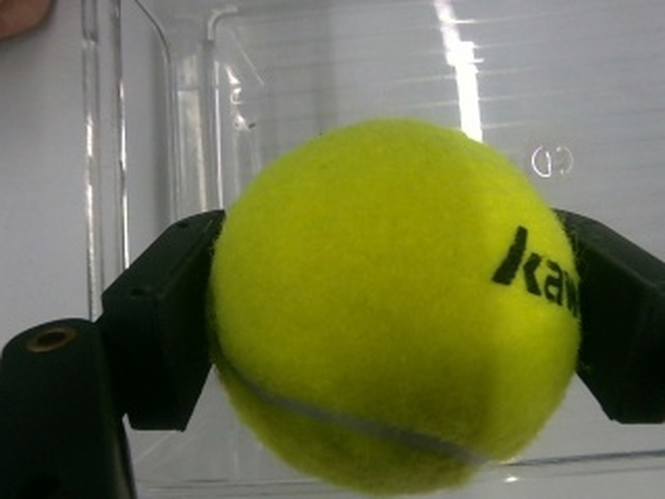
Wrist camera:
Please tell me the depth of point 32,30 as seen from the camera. 0.196 meters
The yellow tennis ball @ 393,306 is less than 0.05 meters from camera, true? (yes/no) No
